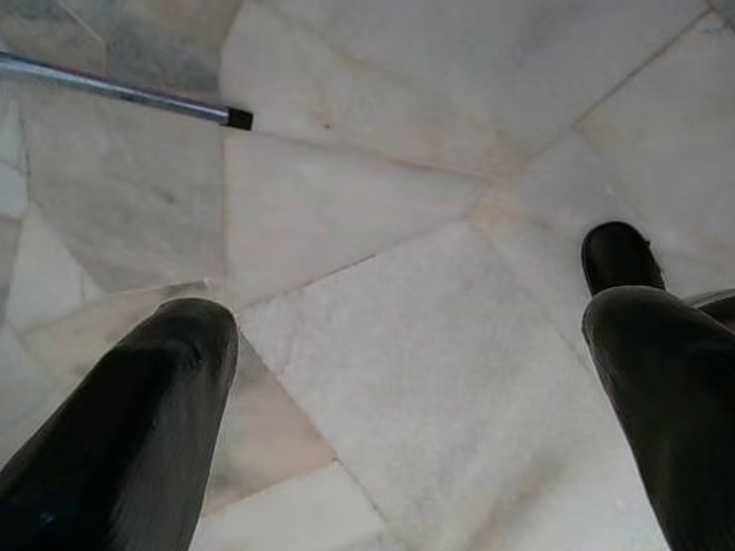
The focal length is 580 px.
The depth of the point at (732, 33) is 56.4 cm.
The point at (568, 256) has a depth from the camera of 62.5 cm.
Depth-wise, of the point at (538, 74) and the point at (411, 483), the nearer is the point at (538, 74).
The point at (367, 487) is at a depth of 72.1 cm.
